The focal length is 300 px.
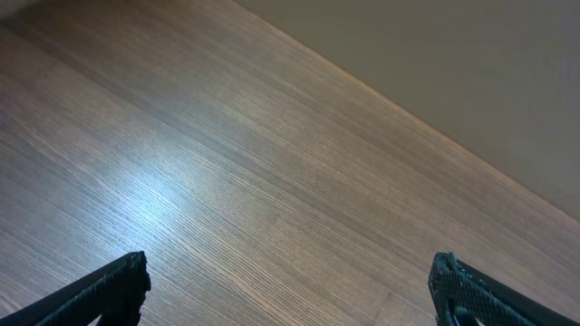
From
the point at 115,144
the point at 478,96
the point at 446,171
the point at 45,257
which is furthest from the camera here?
the point at 446,171

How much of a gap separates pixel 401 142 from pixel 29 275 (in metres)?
0.50

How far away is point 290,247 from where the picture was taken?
1.183 ft

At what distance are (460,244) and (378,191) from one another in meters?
0.14

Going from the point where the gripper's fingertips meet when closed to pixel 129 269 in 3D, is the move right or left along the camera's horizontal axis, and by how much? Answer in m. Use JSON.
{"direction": "left", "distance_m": 0.046}

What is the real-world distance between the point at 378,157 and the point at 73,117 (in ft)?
1.39

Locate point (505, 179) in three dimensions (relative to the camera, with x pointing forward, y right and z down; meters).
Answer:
(0.488, 0.359, 0.026)

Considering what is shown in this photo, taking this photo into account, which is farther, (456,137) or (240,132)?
(456,137)

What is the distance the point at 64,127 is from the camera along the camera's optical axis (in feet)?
1.20

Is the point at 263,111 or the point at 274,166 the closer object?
the point at 274,166

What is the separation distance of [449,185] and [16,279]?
551 mm

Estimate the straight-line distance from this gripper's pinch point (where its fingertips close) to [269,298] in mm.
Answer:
263

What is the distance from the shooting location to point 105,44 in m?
0.43

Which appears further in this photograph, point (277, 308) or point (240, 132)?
point (240, 132)

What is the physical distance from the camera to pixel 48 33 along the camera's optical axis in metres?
0.42

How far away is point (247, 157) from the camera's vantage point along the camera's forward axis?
1.321 feet

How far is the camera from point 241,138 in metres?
0.41

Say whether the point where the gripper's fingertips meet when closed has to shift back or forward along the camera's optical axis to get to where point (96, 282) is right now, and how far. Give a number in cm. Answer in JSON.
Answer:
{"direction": "back", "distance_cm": 2.4}

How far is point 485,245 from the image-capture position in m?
0.42

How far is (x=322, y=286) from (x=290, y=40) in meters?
0.41

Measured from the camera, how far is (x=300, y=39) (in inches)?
20.43

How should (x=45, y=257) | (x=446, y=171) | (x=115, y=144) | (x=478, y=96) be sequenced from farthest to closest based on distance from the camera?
(x=446, y=171) > (x=478, y=96) > (x=115, y=144) > (x=45, y=257)

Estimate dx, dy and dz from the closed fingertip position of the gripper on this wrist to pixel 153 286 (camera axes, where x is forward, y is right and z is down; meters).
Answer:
(0.215, -0.145, 0.096)

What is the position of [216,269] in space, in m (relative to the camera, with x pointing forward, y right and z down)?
(0.331, -0.084, 0.119)

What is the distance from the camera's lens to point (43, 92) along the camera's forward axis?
1.240 feet

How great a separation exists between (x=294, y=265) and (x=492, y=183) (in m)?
0.36

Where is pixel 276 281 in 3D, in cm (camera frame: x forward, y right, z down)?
(34.0, -1.6, 13.6)
